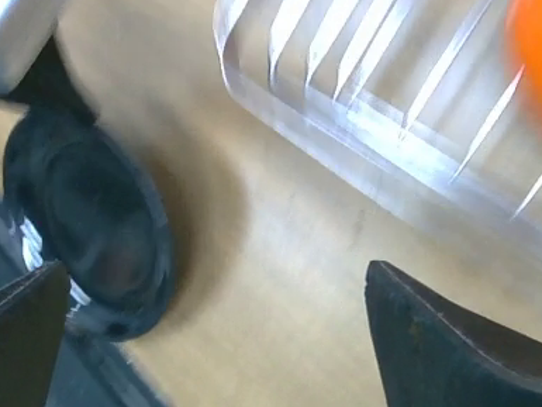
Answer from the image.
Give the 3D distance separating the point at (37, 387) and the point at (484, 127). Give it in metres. 0.228 m
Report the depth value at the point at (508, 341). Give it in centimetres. 9.2 cm
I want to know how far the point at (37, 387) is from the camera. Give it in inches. 4.9 in
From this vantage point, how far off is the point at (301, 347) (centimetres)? 30.5 cm
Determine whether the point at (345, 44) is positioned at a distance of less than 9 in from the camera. no
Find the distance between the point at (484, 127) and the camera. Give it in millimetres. 270 mm
